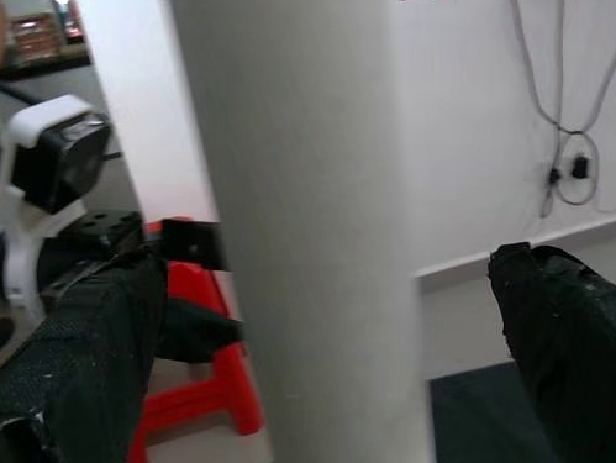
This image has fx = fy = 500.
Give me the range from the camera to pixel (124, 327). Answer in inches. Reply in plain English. Pixel (124, 327) is at a depth of 3.1 inches.
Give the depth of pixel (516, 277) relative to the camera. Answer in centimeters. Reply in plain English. From where the picture was taken, pixel (516, 277) is about 9.3 centimeters away.
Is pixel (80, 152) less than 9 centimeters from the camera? no
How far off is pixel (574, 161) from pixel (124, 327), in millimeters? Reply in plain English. The actual distance between pixel (124, 327) and pixel (574, 161) is close to 1513 millimeters.
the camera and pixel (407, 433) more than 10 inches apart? no
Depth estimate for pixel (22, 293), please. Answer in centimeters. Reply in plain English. The camera is separated from pixel (22, 293) by 24.3 centimeters.
